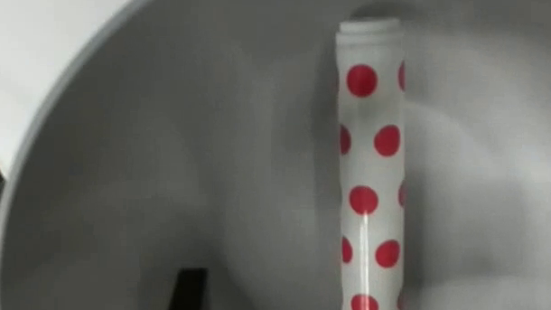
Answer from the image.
Question: Quick one: the marker located at column 370, row 227 nearer the lens than the grey bowl located at column 102, row 163?
Answer: Nope

Question: whats closer to the camera the surface at column 126, row 176 or the surface at column 454, row 248
Answer: The surface at column 126, row 176

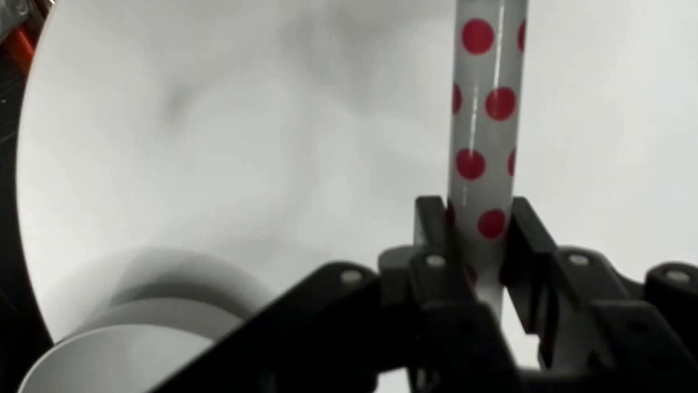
Question: Quick one: the surface at column 424, row 69 nearer the lens than the marker located at column 485, row 121?
Answer: Nope

